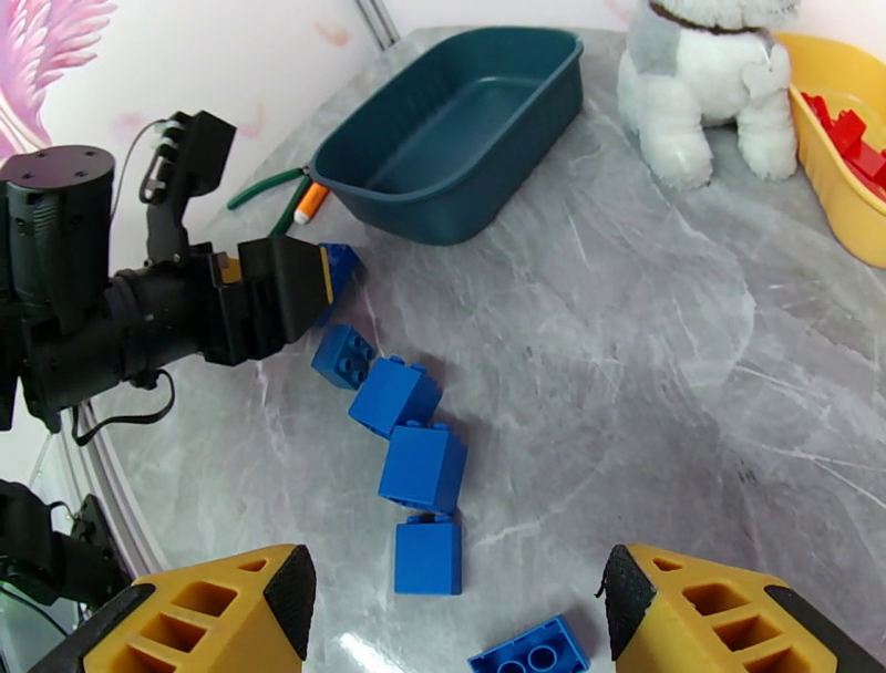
Question: which direction in depth does the teal container at (435,153) travel to get to the blue lego at (429,540): farther from the camera or closer to it?
Answer: Closer

Question: Does the blue brick at (398,393) measure less than 0.078m in width? True or false?
Answer: True

Question: In the image, is the teal container at (435,153) down or up with respect to the blue brick at (398,393)?
Answer: Up

Question: Hey, can you tell me whether the teal container at (435,153) is closer to the camera or farther from it than the blue brick at (398,393)?
Answer: Farther

